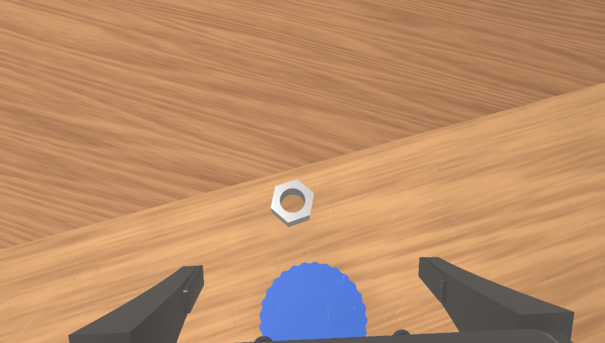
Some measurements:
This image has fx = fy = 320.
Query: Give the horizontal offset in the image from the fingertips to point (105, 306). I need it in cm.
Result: Left by 12.1 cm
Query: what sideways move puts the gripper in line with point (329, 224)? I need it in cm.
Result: Right by 1.7 cm
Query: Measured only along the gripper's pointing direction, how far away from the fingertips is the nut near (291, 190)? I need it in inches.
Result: 2.9 in
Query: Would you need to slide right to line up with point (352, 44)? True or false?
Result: True
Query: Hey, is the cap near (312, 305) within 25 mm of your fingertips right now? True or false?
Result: False
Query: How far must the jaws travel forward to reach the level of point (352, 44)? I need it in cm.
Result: 15.3 cm
